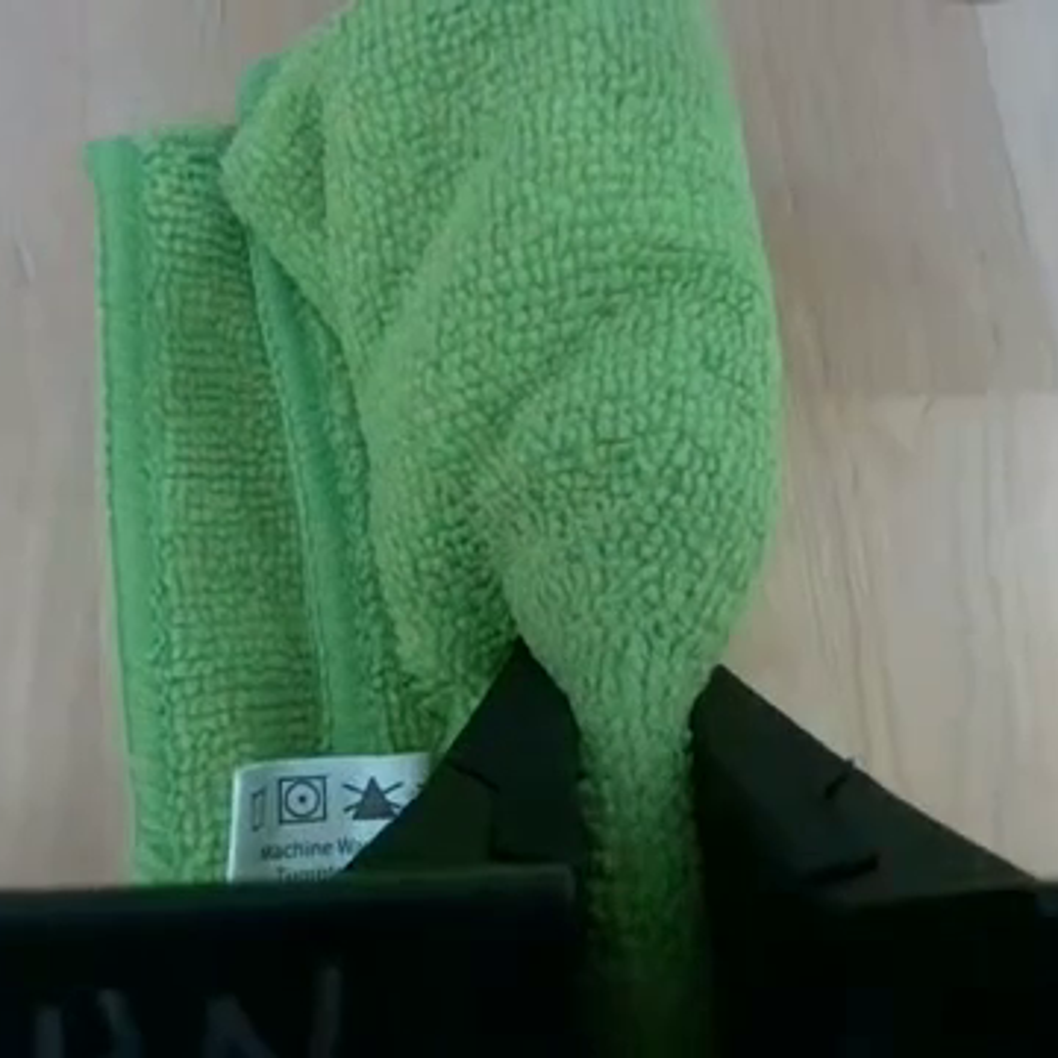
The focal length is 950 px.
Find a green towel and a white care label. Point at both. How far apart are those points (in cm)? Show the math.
Green towel: at (436, 283), depth ~ 11.3 cm
White care label: at (312, 803), depth ~ 10.8 cm
Difference across the image ~ 6.2 cm
Depth difference = 11.3 - 10.8 = 0.5 cm
Total distance = sqrt(difference across the image**2 + depth difference**2) = sqrt(6.2**2 + 0.5**2) = 6.2 cm
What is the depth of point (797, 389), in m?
0.145
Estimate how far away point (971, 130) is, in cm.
16.4
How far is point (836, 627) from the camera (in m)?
0.138
